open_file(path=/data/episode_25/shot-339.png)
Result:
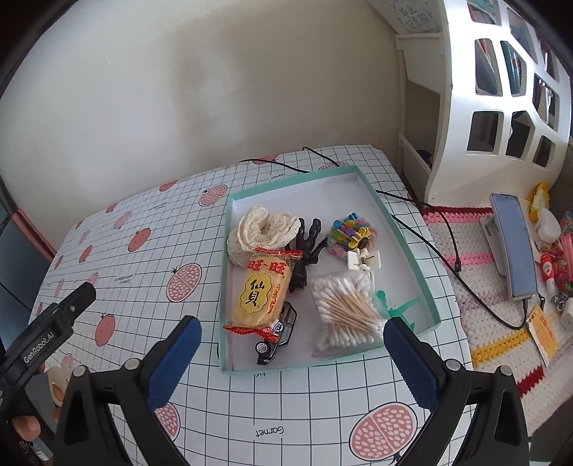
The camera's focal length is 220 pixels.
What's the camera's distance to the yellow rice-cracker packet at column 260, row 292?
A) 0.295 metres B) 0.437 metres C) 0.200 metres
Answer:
C) 0.200 metres
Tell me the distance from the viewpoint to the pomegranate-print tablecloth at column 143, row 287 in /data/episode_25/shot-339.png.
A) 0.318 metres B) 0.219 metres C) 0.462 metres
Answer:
A) 0.318 metres
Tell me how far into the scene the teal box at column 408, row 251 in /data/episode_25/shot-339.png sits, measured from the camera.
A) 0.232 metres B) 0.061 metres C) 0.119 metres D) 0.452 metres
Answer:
A) 0.232 metres
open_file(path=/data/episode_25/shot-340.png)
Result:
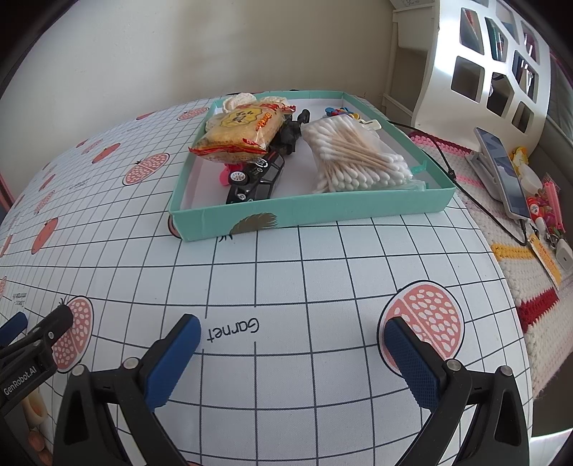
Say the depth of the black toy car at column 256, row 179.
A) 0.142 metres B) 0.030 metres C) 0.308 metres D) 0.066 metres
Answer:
A) 0.142 metres
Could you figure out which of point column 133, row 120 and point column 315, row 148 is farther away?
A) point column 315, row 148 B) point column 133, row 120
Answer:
B) point column 133, row 120
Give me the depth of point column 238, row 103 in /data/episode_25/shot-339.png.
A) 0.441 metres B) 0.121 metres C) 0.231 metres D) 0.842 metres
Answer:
A) 0.441 metres
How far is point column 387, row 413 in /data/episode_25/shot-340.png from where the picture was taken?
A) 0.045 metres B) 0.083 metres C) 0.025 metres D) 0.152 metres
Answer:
B) 0.083 metres
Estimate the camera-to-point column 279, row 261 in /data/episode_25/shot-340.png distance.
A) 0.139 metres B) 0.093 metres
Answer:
A) 0.139 metres
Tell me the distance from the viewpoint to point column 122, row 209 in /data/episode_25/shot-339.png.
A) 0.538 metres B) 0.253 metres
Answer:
A) 0.538 metres
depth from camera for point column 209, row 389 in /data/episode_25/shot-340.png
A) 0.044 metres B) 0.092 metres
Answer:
B) 0.092 metres
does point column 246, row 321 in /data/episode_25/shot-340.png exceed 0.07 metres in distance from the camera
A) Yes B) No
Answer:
A) Yes
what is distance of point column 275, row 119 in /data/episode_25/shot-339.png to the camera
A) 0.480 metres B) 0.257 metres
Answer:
A) 0.480 metres
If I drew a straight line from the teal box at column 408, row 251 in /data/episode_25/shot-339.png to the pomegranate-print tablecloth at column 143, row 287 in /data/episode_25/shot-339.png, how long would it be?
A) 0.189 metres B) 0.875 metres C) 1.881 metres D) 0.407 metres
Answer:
D) 0.407 metres
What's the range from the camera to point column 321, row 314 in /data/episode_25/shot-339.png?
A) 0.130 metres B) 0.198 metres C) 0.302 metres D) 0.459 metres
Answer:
B) 0.198 metres
